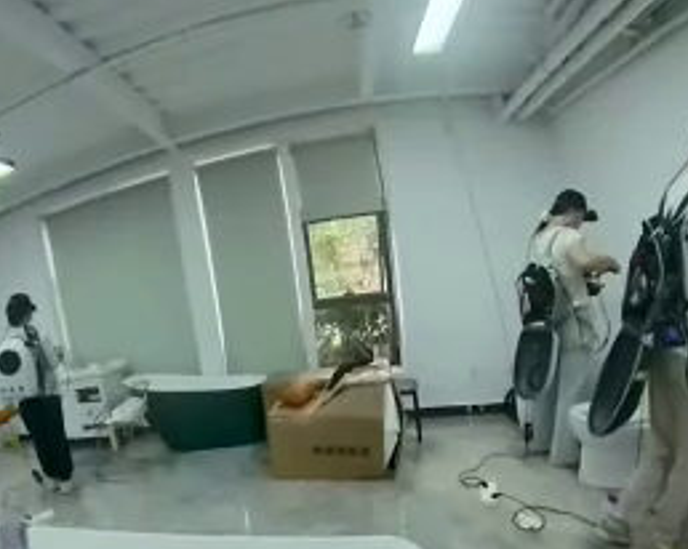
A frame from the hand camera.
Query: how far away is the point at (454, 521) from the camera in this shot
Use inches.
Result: 79.1 inches
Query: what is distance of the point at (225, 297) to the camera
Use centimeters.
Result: 397.6 centimeters
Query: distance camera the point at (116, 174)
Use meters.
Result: 3.786 meters
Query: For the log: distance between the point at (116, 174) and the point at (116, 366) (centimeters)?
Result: 199.6 centimeters
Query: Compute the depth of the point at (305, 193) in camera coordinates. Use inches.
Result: 162.7 inches
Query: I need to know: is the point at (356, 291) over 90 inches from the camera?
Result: yes
